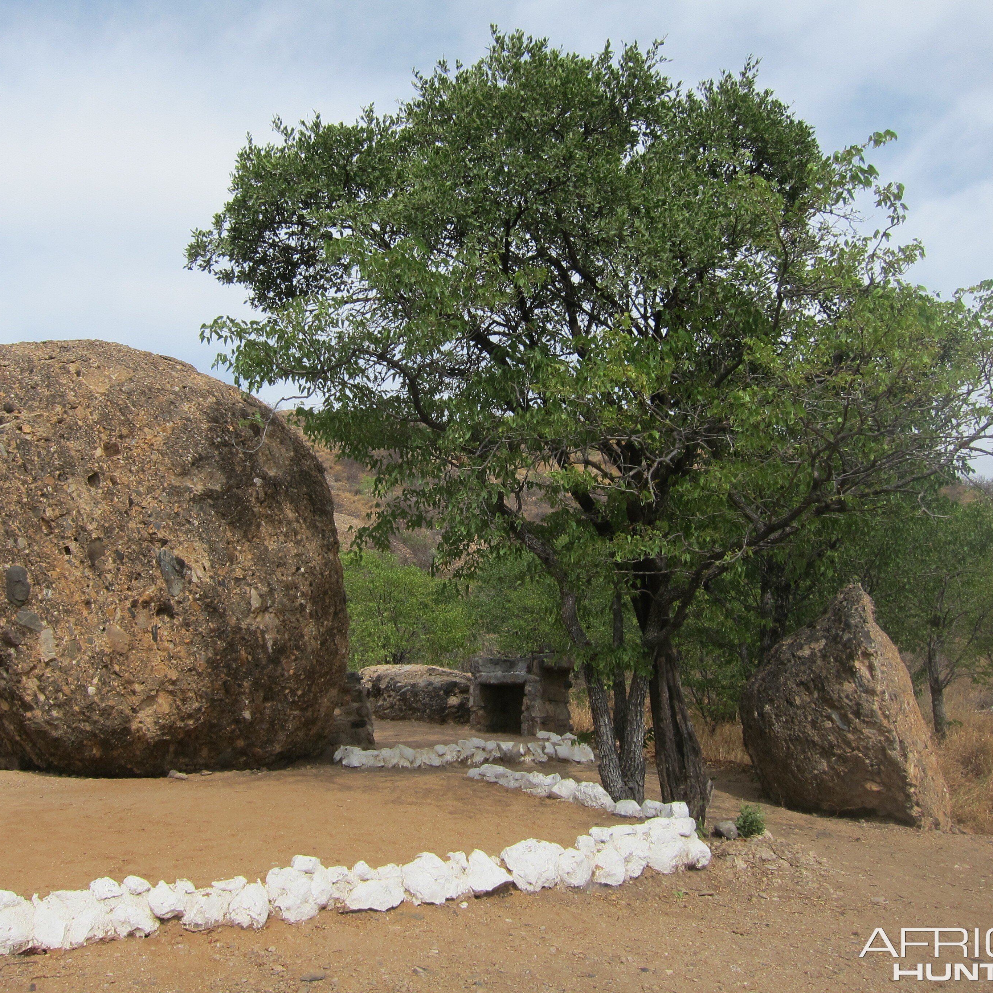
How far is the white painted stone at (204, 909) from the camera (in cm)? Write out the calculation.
Edge pixels: (213, 887), (198, 931)
Actual span ≈ 26.9 cm
Span in the image = √((213 - 198)² + (931 - 887)²) = 46 px
Focal length ≈ 850 px
Distance = focal length · actual span / span in the image = 850 · 26.9 / 46 = 497.1 cm
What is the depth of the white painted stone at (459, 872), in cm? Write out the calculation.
Edge pixels: (455, 851), (462, 899)
Actual span ≈ 32.8 cm
Span in the image = √((462 - 455)² + (899 - 851)²) = 49 px
Distance = focal length · actual span / span in the image = 850 · 32.8 / 49 = 569.0 cm
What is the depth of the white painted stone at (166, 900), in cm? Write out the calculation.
Edge pixels: (149, 891), (191, 891)
Actual span ≈ 24.5 cm
Span in the image = 191 - 149 = 42 px
Distance = focal length · actual span / span in the image = 850 · 24.5 / 42 = 495.8 cm
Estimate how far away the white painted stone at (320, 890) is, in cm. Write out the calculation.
Edge pixels: (317, 867), (329, 907)
Actual span ≈ 26.7 cm
Span in the image = √((329 - 317)² + (907 - 867)²) = 42 px
Distance = focal length · actual span / span in the image = 850 · 26.7 / 42 = 540.4 cm
